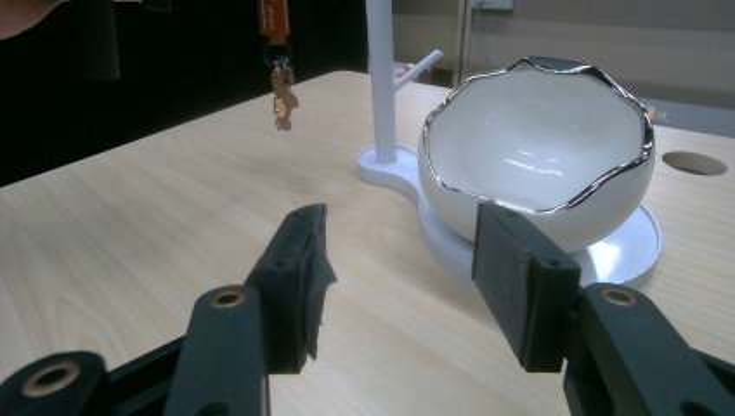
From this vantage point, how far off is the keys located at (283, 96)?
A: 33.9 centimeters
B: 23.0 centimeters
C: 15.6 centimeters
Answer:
A
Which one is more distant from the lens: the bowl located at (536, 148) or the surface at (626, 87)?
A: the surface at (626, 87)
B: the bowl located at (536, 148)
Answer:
A
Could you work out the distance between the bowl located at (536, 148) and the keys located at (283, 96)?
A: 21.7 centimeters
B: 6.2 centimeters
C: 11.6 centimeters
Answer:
A
